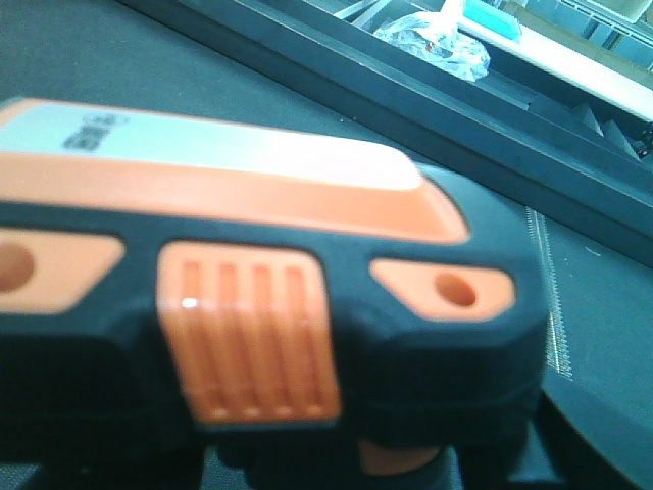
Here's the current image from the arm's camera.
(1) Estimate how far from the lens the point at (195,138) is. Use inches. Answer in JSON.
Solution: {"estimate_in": 3.1}
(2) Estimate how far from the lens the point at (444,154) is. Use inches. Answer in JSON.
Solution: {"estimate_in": 28.0}
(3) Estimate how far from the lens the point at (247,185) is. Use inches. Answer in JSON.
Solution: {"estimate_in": 2.7}
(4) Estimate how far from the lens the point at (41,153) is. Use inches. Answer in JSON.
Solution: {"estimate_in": 2.7}
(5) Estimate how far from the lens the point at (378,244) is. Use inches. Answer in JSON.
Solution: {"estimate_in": 2.5}
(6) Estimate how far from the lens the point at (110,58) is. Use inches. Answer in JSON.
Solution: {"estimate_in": 23.8}
